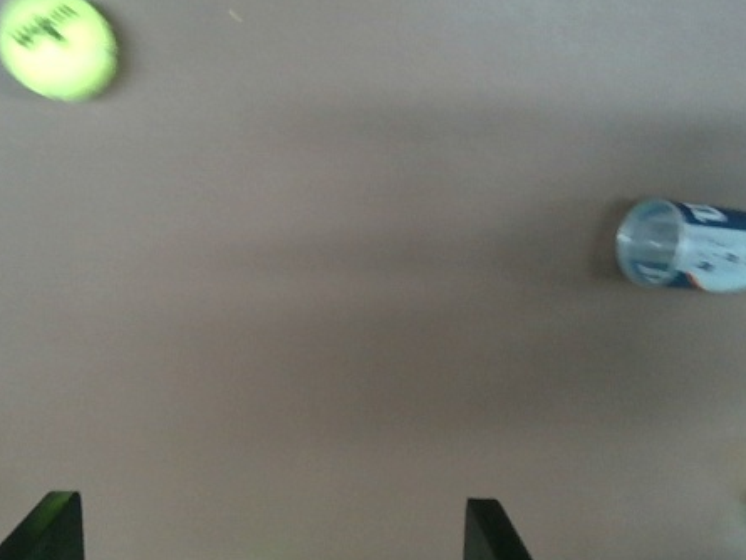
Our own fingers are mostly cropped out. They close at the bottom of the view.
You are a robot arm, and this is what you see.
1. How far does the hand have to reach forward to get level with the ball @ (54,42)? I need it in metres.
Around 0.254 metres forward.
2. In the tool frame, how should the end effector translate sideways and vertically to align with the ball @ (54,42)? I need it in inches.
Shift 6.0 inches left and 7.6 inches up.
